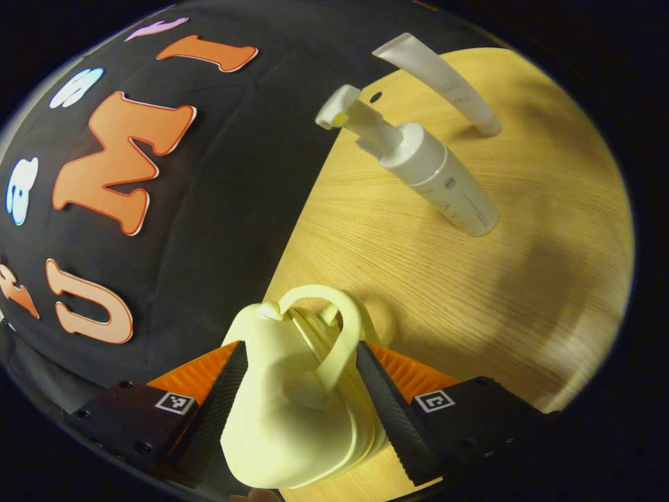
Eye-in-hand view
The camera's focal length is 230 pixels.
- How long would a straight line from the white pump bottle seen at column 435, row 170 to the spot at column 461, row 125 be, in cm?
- ~22.5 centimetres
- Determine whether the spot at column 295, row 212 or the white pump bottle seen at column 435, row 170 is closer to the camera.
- It looks like the white pump bottle seen at column 435, row 170 is nearer.
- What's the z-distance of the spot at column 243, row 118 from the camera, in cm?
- Approximately 45.6 centimetres.
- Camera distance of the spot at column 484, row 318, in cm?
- About 18.6 centimetres.
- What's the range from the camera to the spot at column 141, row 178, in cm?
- It's 36.4 centimetres away.
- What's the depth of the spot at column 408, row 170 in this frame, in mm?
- It's about 160 millimetres away.
